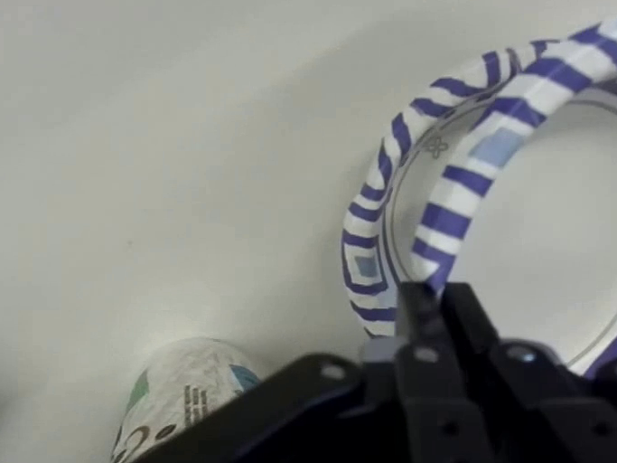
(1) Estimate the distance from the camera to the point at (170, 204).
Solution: 27.2 cm.
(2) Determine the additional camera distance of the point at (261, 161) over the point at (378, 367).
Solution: 14.2 cm.
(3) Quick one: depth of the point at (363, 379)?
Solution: 12.5 cm.
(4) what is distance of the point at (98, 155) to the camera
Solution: 25.9 cm.
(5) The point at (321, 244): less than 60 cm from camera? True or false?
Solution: True.
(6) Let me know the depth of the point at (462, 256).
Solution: 30.3 cm.
